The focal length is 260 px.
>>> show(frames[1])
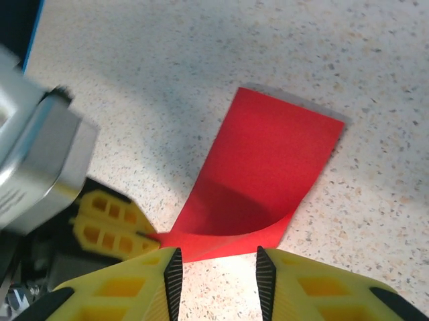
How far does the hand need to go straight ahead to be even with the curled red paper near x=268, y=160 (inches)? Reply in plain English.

Along the gripper's pointing direction, the curled red paper near x=268, y=160 lies ahead of the fingertips by 4.5 inches.

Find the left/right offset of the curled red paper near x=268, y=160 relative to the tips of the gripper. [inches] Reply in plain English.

For the fingers to line up with the curled red paper near x=268, y=160, the hand should shift 1.5 inches right.

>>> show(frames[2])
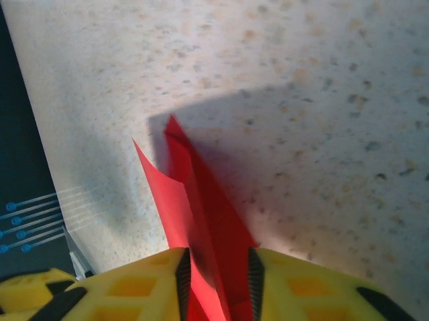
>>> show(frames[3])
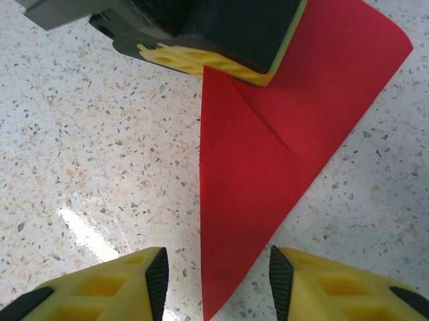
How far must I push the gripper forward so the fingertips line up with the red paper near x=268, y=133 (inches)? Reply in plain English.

Looking down the gripper's axis, the fingertips are behind the red paper near x=268, y=133 by 2.8 inches.

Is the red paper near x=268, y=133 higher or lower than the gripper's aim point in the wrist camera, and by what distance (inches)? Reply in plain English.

In the gripper's frame, the red paper near x=268, y=133 sits relative to its pointing line, up or down, at 0.9 inches up.

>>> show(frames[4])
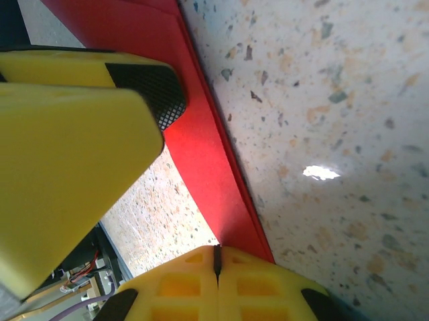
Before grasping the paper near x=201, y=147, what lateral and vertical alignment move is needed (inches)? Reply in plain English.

To line the gripper up with the paper near x=201, y=147, it should move 0.2 inches left and 1.5 inches up.

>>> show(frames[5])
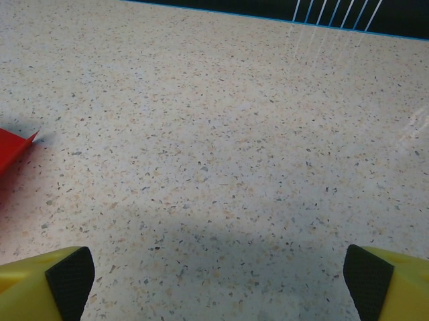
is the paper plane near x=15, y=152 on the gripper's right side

no

